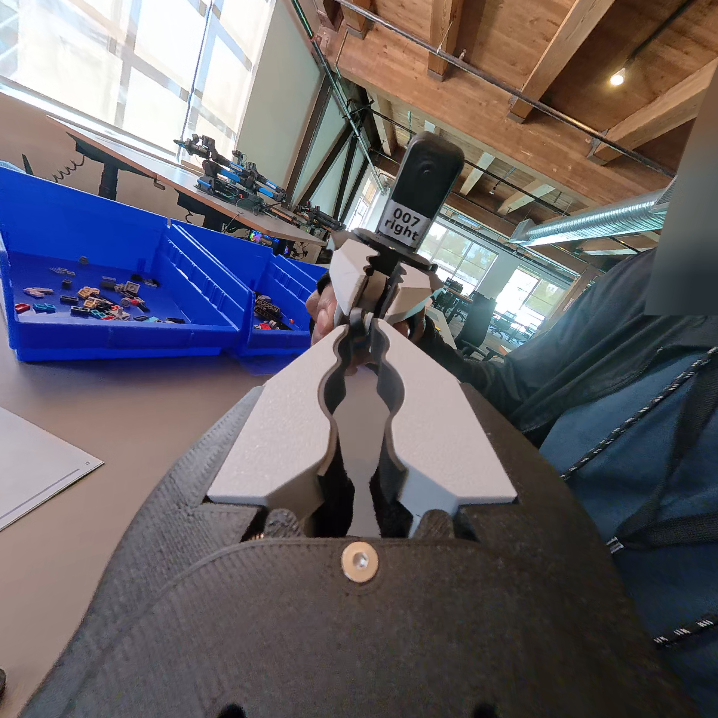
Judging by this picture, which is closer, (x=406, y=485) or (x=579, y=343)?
(x=406, y=485)

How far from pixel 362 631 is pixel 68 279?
53.6 centimetres

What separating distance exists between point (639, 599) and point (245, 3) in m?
4.91

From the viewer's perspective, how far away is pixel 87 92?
2265 mm

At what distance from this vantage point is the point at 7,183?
0.37 metres

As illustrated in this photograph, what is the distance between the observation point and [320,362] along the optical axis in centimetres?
10.5

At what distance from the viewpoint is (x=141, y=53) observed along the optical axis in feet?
8.09

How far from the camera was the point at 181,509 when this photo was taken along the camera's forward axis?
0.06 metres

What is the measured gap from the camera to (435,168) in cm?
22.9

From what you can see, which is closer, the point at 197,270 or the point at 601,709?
the point at 601,709

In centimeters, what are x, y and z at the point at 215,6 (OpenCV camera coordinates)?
(-134.1, -329.5, 281.6)

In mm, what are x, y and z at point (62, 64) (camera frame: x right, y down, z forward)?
(-2038, -2025, 2069)

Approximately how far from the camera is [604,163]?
3.99 meters

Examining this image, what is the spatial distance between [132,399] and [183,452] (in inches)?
3.15

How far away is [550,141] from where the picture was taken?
4060mm

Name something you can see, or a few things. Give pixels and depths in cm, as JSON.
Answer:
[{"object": "bright blue bin", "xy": [128, 342], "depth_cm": 30.5}]

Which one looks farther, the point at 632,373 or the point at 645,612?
the point at 632,373

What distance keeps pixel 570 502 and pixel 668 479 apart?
0.764ft
